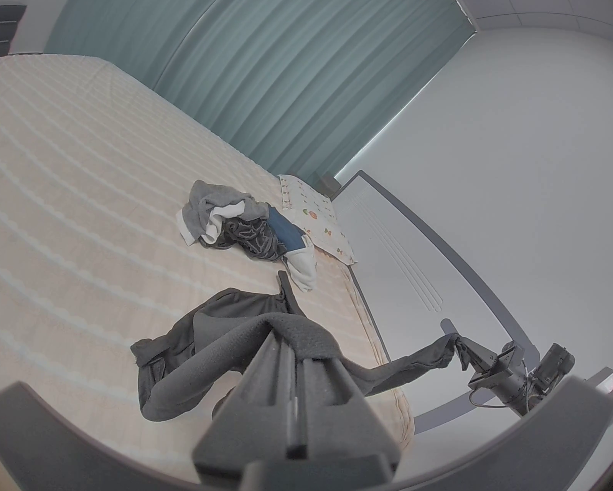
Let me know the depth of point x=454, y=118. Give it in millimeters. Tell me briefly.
The distance from the camera to point x=454, y=118 is 936 mm.
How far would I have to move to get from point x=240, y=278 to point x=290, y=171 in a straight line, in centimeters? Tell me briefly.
Straight-line distance, point x=240, y=278 to point x=290, y=171: 142.6 cm.
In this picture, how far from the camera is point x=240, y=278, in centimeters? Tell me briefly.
Measured from the camera, point x=240, y=278 is 49.2 cm away.
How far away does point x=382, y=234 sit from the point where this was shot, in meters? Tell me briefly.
Point x=382, y=234 sits 0.999 m from the camera.
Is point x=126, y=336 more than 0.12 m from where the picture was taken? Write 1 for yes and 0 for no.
1
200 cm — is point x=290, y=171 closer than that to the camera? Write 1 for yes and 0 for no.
1
